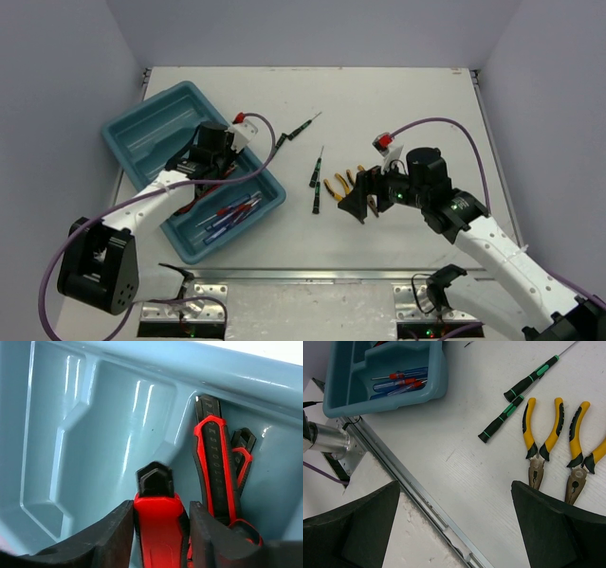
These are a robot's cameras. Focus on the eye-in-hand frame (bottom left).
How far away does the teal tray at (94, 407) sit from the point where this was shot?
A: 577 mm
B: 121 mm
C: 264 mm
C
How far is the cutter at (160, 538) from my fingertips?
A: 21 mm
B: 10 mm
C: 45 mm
A
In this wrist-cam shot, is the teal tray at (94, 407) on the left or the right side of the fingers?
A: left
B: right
A
